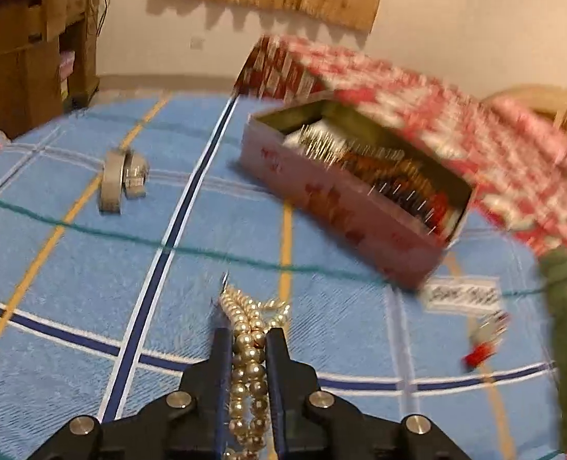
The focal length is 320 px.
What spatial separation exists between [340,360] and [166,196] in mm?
168

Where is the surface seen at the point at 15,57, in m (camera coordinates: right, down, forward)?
(-0.792, -0.570, 0.604)

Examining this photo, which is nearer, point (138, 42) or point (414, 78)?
point (414, 78)

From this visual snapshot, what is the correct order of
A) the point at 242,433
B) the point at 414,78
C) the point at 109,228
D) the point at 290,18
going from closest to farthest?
the point at 242,433
the point at 109,228
the point at 414,78
the point at 290,18

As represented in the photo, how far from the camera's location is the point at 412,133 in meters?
0.534

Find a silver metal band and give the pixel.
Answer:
[116,178]

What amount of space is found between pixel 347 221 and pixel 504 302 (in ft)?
0.556

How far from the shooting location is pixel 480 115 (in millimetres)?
1227

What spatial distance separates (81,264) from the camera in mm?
164

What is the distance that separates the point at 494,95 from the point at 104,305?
272.4cm

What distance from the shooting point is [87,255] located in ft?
0.558

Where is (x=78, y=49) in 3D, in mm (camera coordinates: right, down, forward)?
(-1039, -1005, 1232)

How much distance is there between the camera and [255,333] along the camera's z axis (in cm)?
12.3

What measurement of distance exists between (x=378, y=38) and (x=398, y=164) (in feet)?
7.534

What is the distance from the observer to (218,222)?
0.224 m

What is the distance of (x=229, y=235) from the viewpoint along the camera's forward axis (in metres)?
0.217

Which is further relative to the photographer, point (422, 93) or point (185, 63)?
point (185, 63)

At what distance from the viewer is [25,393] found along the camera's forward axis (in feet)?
0.317
